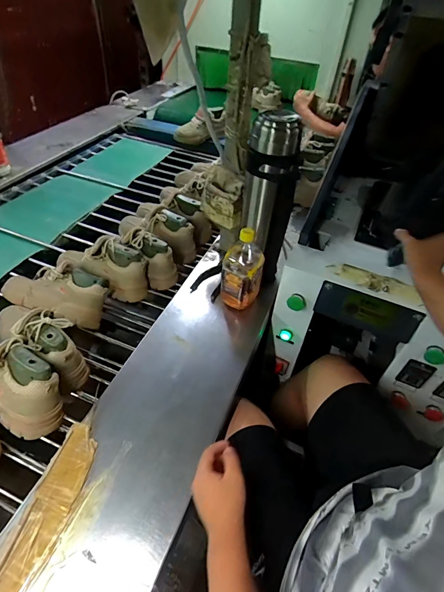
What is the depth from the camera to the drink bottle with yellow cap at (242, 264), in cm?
78.5
